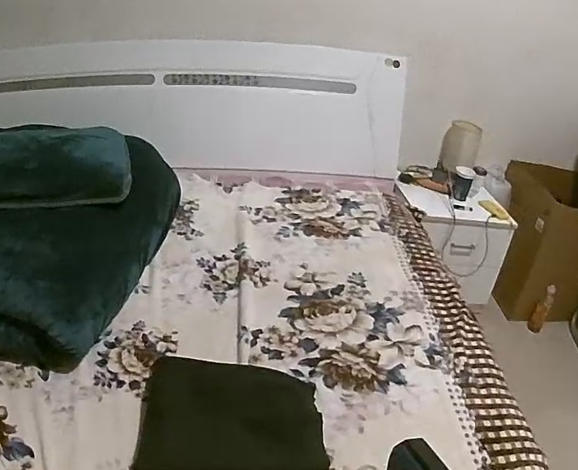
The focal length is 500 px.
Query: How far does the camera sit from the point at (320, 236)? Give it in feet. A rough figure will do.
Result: 5 feet
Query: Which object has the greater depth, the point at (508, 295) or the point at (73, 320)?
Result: The point at (508, 295)
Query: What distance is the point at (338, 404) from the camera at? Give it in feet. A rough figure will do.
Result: 3 feet
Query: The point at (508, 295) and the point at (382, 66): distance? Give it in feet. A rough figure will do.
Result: 3 feet
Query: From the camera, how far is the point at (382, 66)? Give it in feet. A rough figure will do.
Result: 6 feet
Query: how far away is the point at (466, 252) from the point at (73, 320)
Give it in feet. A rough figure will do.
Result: 5 feet
